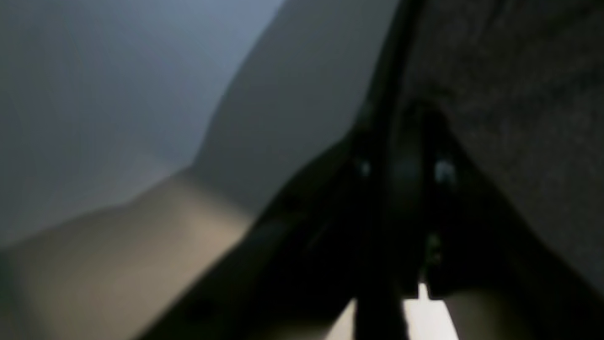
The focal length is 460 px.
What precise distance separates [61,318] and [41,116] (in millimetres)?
48

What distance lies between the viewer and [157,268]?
125 millimetres

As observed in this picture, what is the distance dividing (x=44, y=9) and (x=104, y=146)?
0.109ft

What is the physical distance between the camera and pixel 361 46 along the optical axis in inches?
4.87

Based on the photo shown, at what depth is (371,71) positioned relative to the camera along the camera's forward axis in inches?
4.85

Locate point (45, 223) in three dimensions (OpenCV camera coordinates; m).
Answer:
(-0.058, 0.012, 0.121)

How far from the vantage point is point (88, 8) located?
0.118 metres

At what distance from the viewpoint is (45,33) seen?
117mm

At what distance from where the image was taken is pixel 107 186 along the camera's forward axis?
0.122 metres

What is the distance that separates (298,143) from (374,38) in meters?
0.035

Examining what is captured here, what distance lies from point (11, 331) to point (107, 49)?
7.0cm

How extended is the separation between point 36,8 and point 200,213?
0.059m

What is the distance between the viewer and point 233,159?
0.411 ft

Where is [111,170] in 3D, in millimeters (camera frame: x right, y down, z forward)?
(-44, 0, 122)

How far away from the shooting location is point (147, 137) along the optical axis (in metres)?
0.122

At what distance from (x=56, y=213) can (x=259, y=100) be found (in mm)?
54

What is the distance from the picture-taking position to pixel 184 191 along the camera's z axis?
0.407ft

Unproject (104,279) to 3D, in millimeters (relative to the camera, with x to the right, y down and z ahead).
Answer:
(-47, 27, 124)
